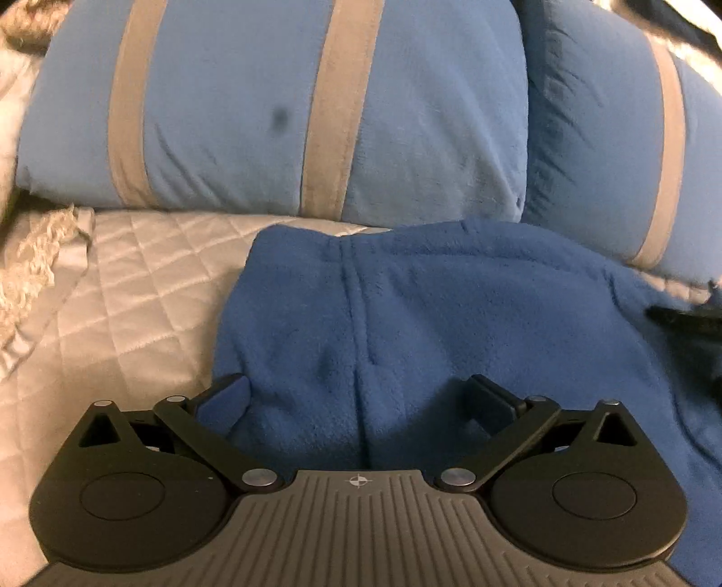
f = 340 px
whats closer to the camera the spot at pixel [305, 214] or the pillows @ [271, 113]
pillows @ [271, 113]
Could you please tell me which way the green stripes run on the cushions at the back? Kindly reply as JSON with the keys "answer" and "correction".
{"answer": "They run roughly up and down across the cushions.", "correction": "The stripes are beige or tan, not green."}
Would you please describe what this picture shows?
A dark gripper is positioned over a piece of dark blue fabric lying on a quilted cream surface, with blue, tan-striped cushions behind it.
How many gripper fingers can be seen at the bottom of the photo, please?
Two fingers.
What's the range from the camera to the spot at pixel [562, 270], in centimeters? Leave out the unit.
17.6
